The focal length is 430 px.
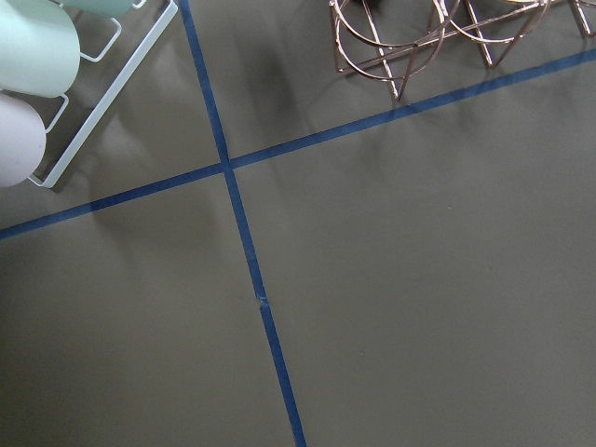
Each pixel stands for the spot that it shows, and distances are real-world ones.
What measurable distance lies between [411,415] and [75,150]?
1.353 ft

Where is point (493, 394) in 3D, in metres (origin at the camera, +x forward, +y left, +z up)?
(0.380, -0.171, -0.148)

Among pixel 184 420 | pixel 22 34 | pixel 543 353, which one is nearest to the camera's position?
pixel 22 34

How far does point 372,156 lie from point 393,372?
7.80 inches

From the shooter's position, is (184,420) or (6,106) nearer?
(6,106)

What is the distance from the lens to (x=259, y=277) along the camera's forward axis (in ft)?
1.35

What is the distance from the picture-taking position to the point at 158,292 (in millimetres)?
423

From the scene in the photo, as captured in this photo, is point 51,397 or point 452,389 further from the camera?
point 51,397

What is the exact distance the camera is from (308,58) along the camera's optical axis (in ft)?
1.36

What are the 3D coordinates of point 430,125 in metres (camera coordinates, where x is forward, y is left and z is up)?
(0.398, -0.121, 0.092)

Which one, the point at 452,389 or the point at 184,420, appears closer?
the point at 452,389

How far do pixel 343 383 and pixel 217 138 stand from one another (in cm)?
26.0

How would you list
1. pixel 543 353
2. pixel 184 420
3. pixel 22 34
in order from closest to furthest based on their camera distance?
pixel 22 34
pixel 543 353
pixel 184 420

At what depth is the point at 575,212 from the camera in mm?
378

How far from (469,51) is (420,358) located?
28.3cm

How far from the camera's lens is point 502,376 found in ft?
1.25

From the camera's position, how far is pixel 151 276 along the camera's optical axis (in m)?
0.42

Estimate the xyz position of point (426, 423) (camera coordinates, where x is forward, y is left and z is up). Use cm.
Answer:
(38.6, -11.4, -17.6)

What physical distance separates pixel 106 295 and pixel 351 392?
0.837 feet

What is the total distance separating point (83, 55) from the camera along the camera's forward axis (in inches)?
16.77

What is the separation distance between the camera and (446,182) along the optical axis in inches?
15.49

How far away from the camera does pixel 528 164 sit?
385 mm

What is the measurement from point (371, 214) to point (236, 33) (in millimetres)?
222
